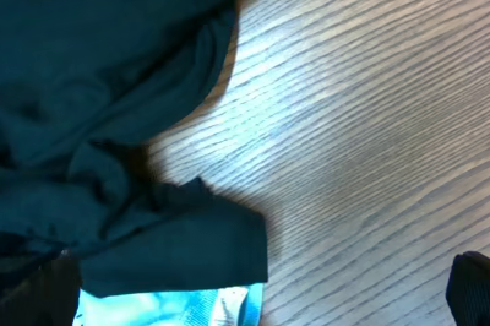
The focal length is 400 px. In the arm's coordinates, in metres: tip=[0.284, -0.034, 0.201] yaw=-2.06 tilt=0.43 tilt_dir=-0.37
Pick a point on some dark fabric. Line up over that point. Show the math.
Dark fabric: pixel (53, 34)
Where the gripper would land: (280, 171)
Error right in the picture ~ -0.174 m
Error up in the picture ~ 0.105 m
Picture right, in the arm's axes = (cos(yaw), sin(yaw)) = (cos(-2.06), sin(-2.06)) = (-0.470, -0.883)
Picture up, in the arm's axes = (-sin(yaw), cos(yaw)) = (0.883, -0.470)
Move = error right * picture right + error up * picture up = -0.174 * (-0.470, -0.883) + 0.105 * (0.883, -0.470) = (0.174, 0.104) m
Goal = tip + move = (0.284, -0.034) + (0.174, 0.104) = (0.458, 0.070) m
Distance to move = sqrt(0.174**2 + 0.104**2) = 0.203 m
Lined up before the move (within 0.02 m)? 0.203 >= 0.02, so no
